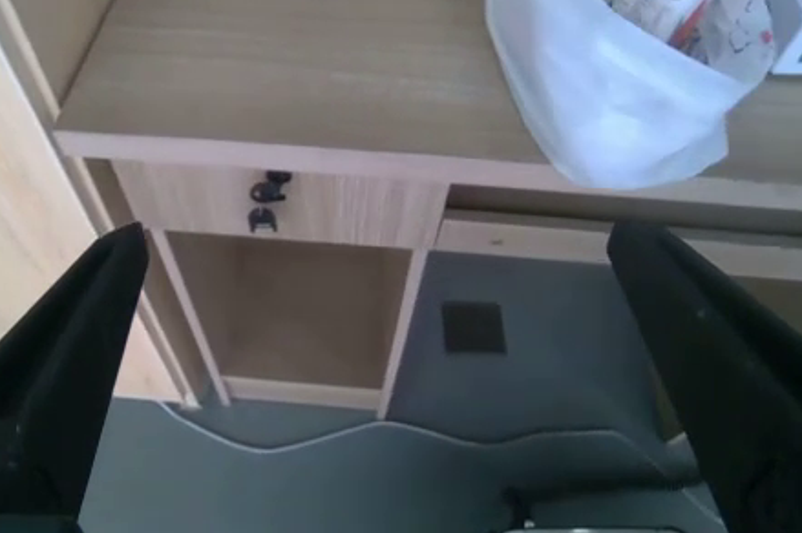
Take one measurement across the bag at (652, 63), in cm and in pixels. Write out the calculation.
True size ≈ 18.9 cm
Edges: (496, 49), (764, 74)
Size in the image = √((764 − 496)² + (74 − 49)²) = 269 px
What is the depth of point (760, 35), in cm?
40.3
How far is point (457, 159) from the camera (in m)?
0.465
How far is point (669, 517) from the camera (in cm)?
100.7
